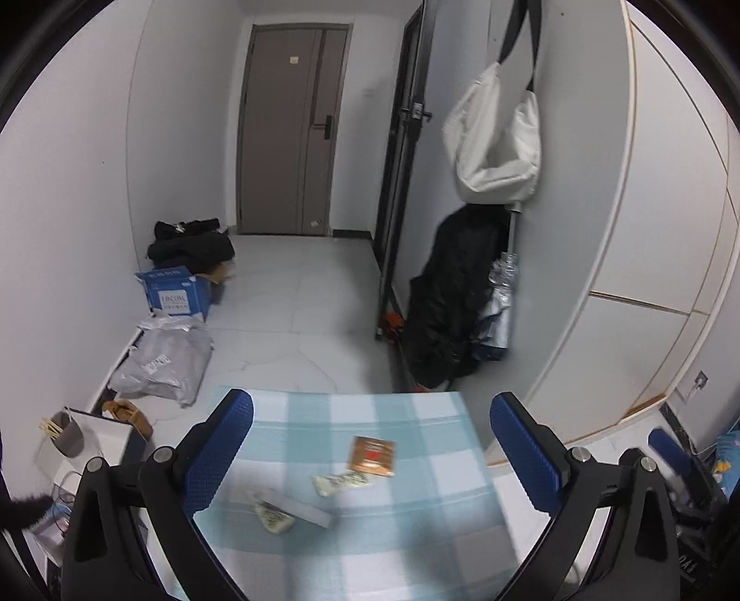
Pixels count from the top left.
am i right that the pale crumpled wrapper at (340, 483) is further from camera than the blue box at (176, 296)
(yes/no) No.
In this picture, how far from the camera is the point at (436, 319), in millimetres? ~598 millimetres.
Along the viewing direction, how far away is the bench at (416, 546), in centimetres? ~27 centimetres.
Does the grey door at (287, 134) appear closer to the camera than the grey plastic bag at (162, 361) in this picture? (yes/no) No.
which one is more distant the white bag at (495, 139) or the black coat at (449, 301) The black coat.
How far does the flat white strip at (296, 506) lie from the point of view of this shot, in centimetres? ~29 centimetres.
